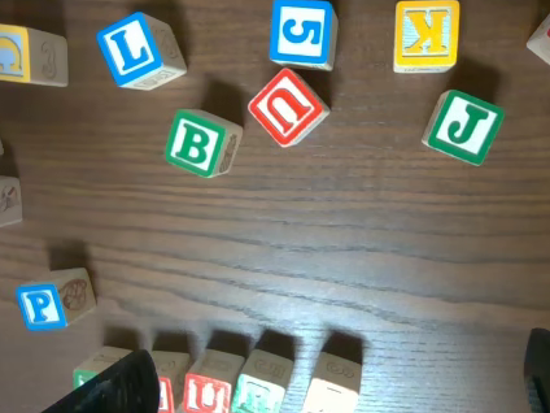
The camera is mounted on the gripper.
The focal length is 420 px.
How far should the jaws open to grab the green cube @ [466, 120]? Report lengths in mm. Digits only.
32
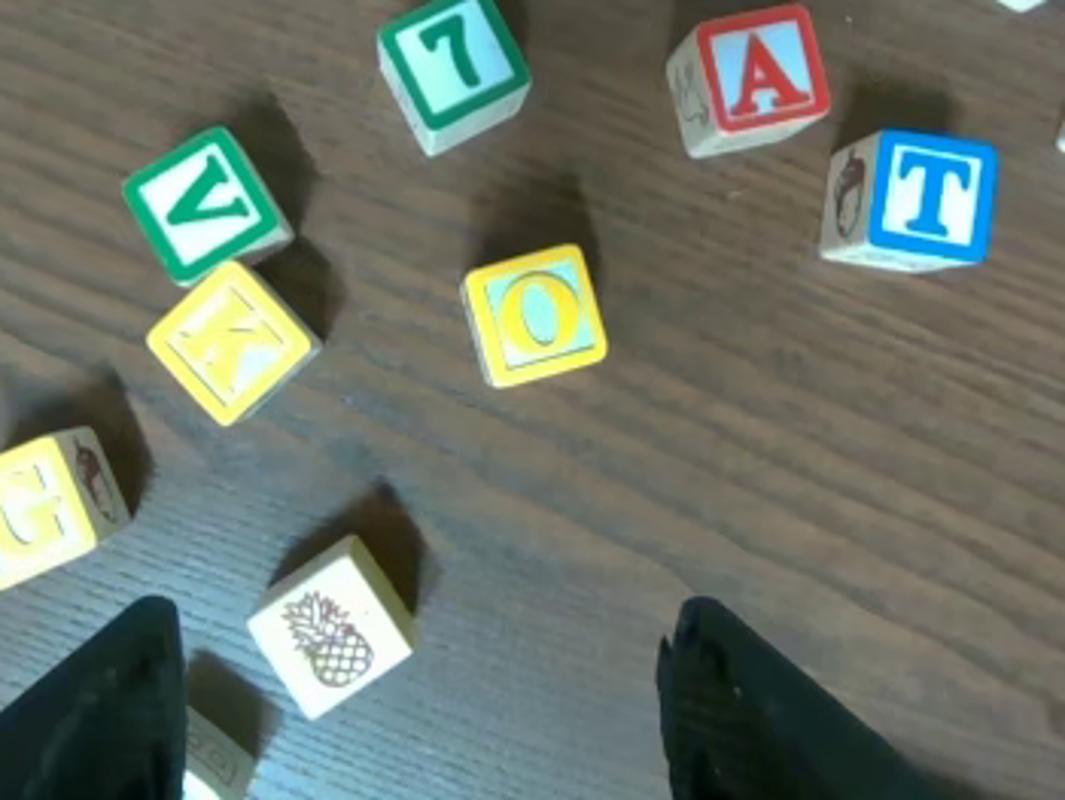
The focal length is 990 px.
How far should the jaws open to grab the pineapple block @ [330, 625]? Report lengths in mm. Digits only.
33
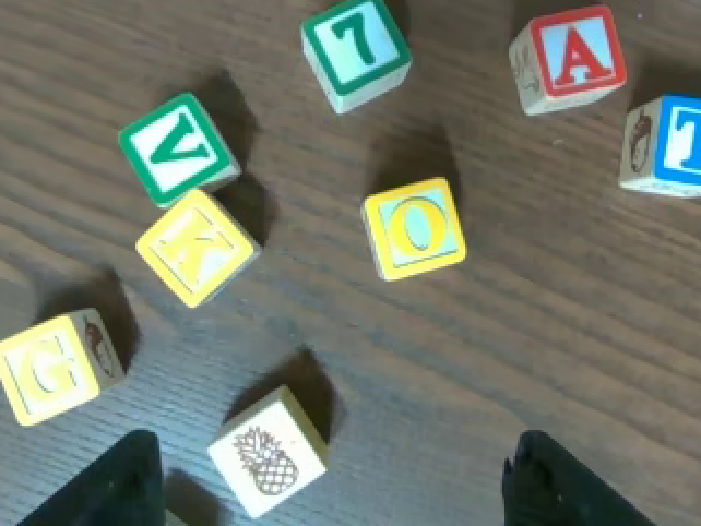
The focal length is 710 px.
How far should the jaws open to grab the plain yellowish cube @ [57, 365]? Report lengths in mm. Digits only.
37
